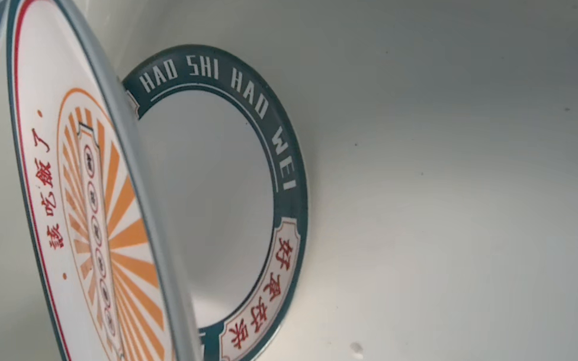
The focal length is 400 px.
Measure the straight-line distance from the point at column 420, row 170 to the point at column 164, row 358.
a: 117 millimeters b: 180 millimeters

a

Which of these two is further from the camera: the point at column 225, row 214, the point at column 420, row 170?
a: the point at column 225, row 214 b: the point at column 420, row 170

a

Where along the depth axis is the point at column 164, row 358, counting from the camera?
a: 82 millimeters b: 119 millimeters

b

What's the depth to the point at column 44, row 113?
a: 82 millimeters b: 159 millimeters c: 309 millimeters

b

